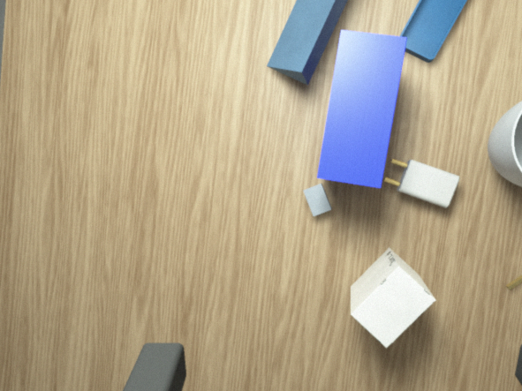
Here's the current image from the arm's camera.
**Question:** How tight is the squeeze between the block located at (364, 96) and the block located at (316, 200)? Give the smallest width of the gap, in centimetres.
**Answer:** 0.6 cm

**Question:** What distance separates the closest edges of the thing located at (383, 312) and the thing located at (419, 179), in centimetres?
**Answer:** 5.6 cm

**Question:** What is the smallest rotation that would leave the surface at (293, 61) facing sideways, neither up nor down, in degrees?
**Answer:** 38 degrees

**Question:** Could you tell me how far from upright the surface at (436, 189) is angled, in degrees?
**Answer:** 90 degrees

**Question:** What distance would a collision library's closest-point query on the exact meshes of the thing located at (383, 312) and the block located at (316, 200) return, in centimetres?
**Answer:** 6.9 cm

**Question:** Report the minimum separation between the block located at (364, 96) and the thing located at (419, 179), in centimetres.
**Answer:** 0.7 cm

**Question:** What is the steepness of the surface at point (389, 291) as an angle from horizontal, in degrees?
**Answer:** 0 degrees

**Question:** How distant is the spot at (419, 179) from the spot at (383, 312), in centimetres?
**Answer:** 13.6 cm

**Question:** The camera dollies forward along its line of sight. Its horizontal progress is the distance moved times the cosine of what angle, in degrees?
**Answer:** 79 degrees

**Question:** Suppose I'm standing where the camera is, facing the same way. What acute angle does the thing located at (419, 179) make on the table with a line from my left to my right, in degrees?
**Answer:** 20 degrees

